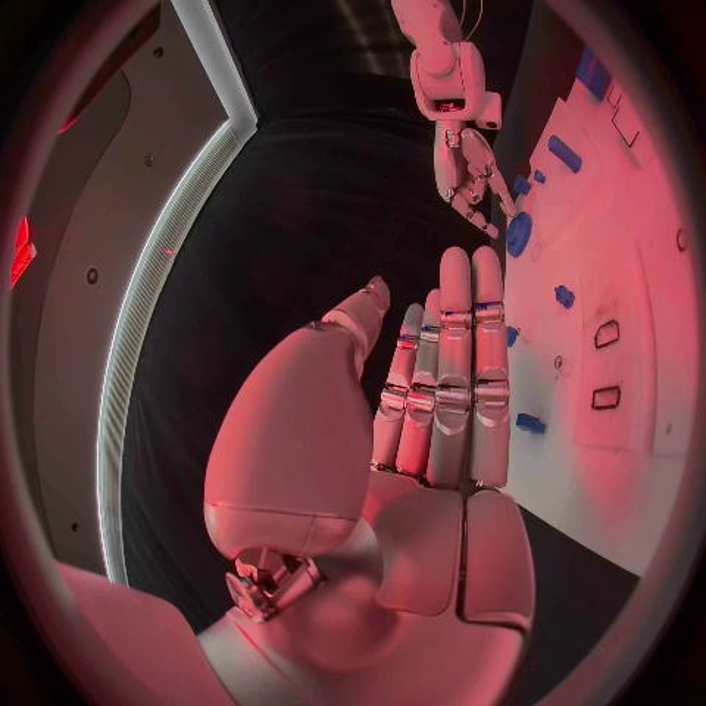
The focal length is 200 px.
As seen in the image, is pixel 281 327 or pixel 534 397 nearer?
pixel 534 397

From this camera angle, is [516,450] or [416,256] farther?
[416,256]

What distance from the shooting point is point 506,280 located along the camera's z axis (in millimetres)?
282

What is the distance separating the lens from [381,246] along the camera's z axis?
67.7 cm

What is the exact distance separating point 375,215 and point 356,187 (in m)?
0.151

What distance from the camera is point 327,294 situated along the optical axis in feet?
2.172

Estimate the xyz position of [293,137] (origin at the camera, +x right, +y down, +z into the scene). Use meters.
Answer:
(-0.343, -0.953, 0.815)

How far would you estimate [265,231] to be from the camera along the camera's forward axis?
721mm

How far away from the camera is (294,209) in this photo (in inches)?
28.65

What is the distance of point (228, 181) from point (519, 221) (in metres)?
1.250

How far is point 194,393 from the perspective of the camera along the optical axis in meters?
0.637

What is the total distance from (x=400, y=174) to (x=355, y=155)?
0.232m

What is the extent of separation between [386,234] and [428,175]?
354 mm

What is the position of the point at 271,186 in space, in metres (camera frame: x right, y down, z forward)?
(-0.396, -0.633, 0.761)

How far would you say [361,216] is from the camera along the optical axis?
2.302 ft

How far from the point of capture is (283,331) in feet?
2.147

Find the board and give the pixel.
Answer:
(624, 249)
